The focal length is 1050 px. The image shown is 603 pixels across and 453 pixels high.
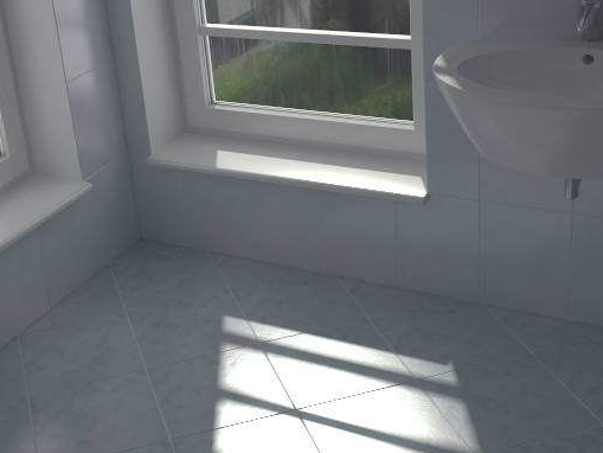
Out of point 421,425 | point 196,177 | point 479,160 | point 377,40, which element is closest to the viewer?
point 421,425

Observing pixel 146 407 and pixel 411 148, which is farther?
pixel 411 148

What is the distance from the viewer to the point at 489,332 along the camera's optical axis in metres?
3.02

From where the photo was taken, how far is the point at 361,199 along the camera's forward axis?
318 centimetres

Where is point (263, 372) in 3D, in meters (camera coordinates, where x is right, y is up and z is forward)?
(-0.11, -0.40, 2.90)

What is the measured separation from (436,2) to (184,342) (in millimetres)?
1193

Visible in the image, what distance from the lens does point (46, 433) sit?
107 inches

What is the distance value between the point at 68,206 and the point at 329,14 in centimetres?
101

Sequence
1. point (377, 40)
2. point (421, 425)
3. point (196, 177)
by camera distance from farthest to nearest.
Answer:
point (196, 177)
point (377, 40)
point (421, 425)

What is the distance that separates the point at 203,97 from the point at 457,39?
40.5 inches

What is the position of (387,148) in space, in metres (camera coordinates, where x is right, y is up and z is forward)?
(0.27, 0.24, 3.29)

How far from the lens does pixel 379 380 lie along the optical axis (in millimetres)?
2847

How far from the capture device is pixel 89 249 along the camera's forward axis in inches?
134

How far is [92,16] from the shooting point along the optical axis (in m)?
3.24

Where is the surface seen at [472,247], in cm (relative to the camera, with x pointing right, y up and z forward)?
(49, -6, 308)

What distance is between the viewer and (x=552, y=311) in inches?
120

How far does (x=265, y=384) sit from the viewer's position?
2.86 meters

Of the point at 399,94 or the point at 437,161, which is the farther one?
the point at 399,94

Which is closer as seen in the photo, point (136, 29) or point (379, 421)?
point (379, 421)

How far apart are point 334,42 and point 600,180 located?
898mm

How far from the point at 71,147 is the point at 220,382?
36.8 inches

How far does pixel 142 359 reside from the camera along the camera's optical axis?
3.00m

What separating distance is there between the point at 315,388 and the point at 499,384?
47cm
